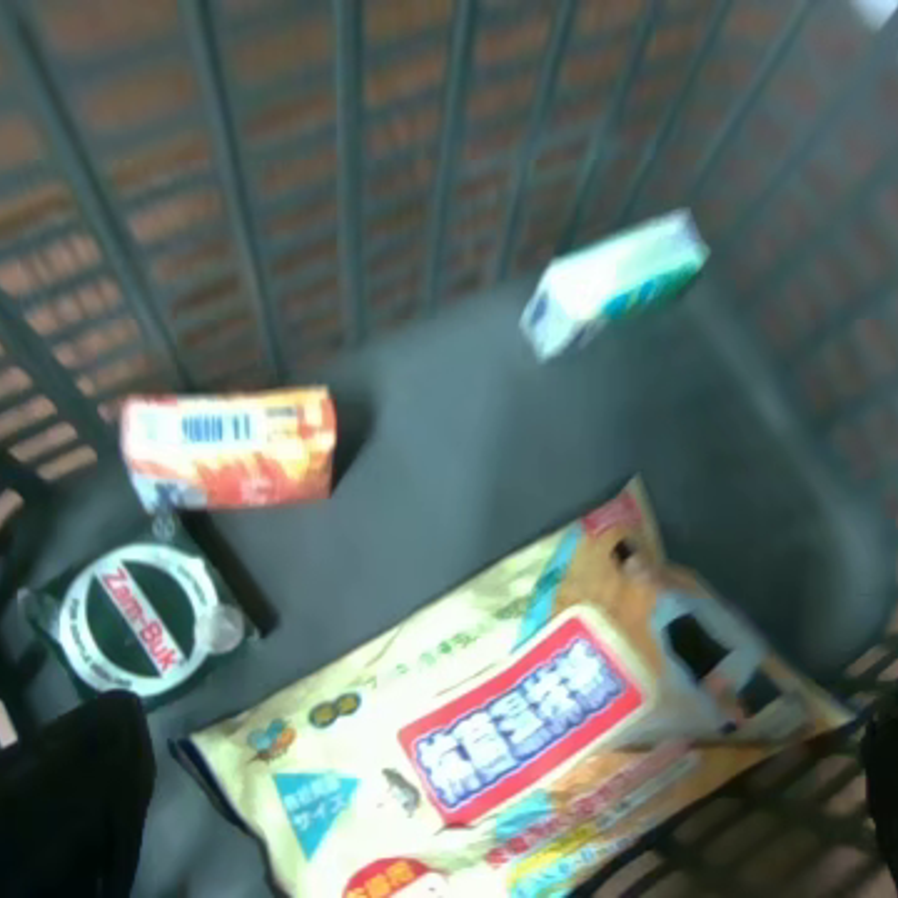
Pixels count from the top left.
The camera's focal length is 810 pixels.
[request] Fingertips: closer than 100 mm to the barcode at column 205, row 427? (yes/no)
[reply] no
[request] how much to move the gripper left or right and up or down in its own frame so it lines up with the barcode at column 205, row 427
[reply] left 106 mm, down 48 mm
